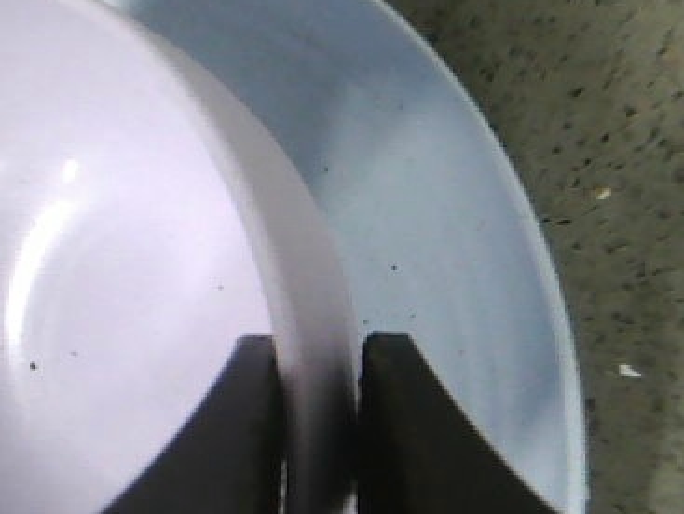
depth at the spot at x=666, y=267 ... 181 millimetres
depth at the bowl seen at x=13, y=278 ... 188 millimetres
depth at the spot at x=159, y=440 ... 179 millimetres
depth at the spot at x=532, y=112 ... 188 millimetres
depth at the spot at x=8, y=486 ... 183 millimetres
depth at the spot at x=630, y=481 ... 180 millimetres
